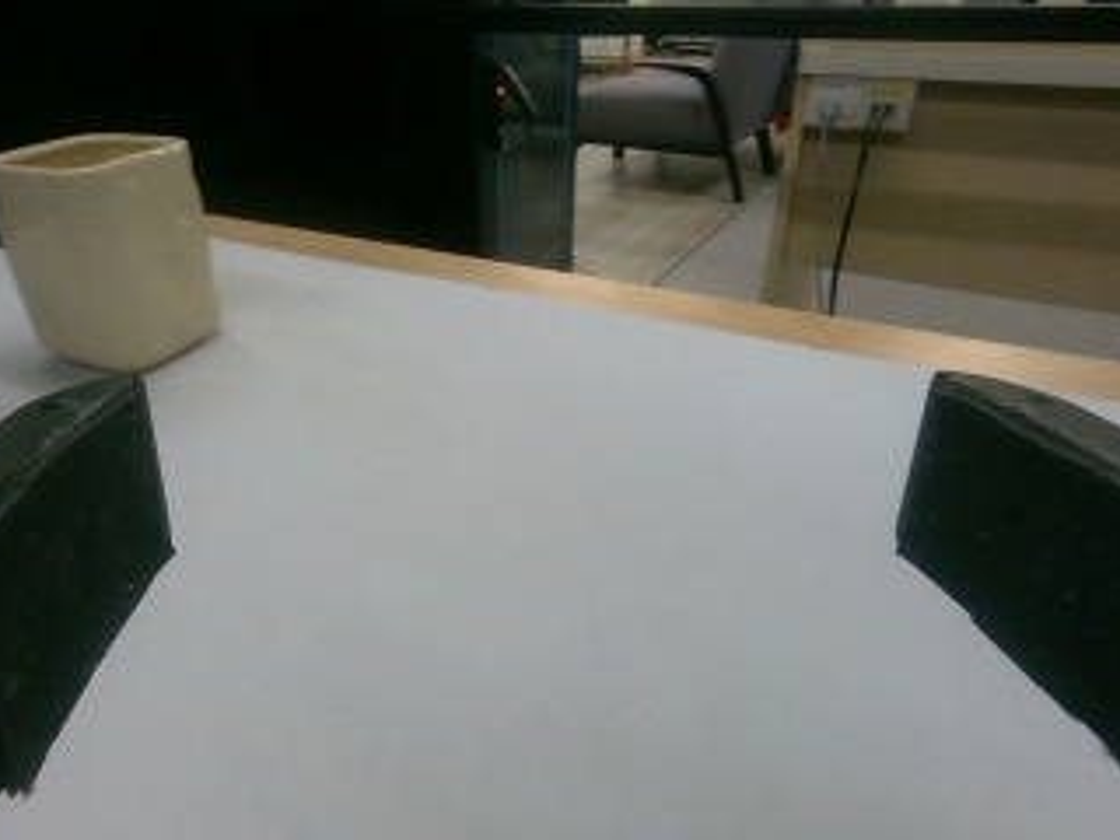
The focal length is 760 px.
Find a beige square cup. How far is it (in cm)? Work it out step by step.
Pixel: (89, 194)
Edge pixels: (16, 275), (203, 228)
Size in the image = √((203 - 16)² + (275 - 228)²) = 193 px
True size ≈ 9.6 cm
Depth = focal length · true size / size in the image = 760 · 9.6 / 193 = 37.8 cm
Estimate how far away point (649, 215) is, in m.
3.084
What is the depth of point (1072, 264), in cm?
130.7
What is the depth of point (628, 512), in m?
0.295
